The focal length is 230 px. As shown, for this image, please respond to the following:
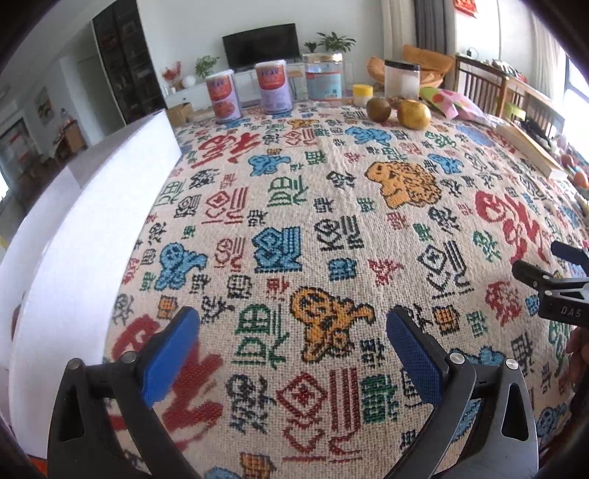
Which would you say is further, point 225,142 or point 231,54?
point 231,54

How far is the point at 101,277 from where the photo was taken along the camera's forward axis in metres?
0.171

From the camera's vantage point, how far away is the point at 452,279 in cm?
15.5

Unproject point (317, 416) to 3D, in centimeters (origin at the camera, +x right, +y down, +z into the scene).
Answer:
(1.6, 10.8, 11.1)

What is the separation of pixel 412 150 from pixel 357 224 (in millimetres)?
190

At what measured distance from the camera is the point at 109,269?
0.183 meters

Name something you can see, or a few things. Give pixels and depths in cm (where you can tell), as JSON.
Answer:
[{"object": "dark green-brown round fruit", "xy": [378, 109], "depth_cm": 33.7}, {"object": "white box", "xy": [85, 221]}, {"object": "yellow round fruit", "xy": [413, 114], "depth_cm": 30.6}]

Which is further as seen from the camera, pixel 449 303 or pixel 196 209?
pixel 196 209

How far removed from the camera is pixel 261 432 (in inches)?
4.21

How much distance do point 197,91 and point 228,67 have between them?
48.9 centimetres

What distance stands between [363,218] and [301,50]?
288.2 centimetres

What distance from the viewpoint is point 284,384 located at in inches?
5.04

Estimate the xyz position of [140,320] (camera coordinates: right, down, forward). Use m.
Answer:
(-0.139, 0.070, 0.168)

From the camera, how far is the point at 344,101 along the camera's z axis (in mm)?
429

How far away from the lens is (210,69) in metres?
2.077

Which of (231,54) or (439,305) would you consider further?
(231,54)

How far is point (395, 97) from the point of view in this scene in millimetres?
404

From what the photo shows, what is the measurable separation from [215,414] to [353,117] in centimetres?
47.8
